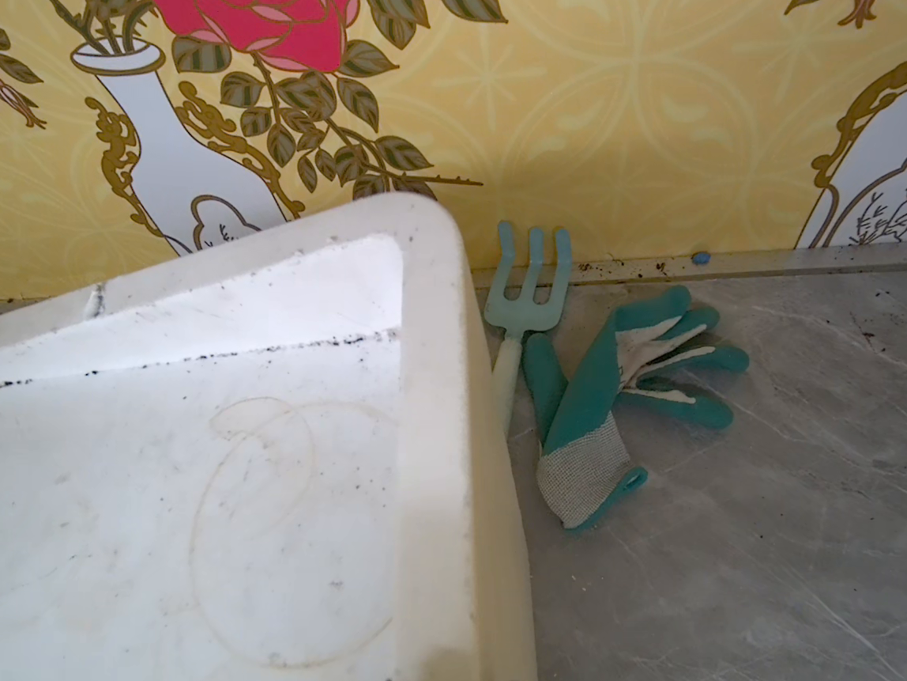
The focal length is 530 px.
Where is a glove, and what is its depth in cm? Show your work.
Location: (649, 341)
Edges: (541, 445), (717, 315)
Size in the image = √((717 − 541)² + (445 − 315)²) = 219 px
Real size ≈ 16.0 cm
Depth = focal length × real size ÷ size in the image = 530 × 16.0 ÷ 219 = 38.7 cm
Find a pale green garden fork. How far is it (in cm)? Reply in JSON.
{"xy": [517, 315], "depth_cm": 44.4}
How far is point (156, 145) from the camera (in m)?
0.417
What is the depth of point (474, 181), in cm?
41.4
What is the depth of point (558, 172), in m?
0.401
